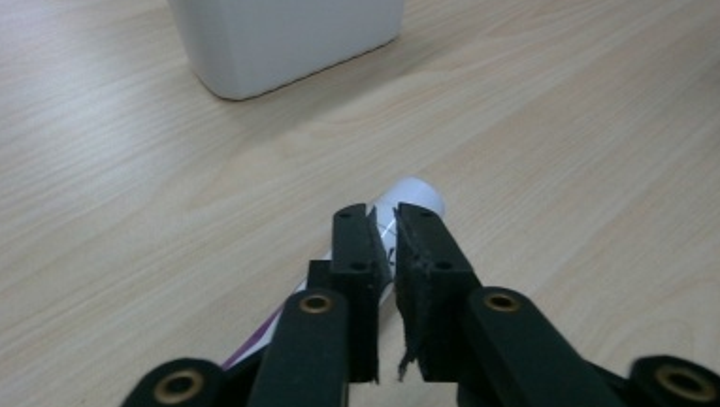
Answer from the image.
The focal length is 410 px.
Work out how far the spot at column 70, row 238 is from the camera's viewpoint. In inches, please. About 7.3 inches
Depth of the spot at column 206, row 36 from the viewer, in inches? About 8.5 inches
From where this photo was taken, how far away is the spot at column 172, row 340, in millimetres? About 159 millimetres
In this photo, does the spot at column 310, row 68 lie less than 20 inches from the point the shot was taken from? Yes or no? Yes
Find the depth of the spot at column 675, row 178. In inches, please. About 8.8 inches
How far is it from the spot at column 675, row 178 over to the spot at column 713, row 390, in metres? About 0.213 metres
